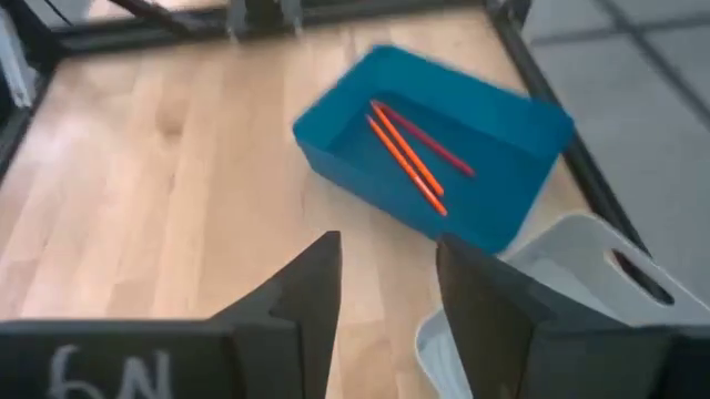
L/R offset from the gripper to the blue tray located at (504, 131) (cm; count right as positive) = 17.4
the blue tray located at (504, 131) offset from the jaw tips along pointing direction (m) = 0.347
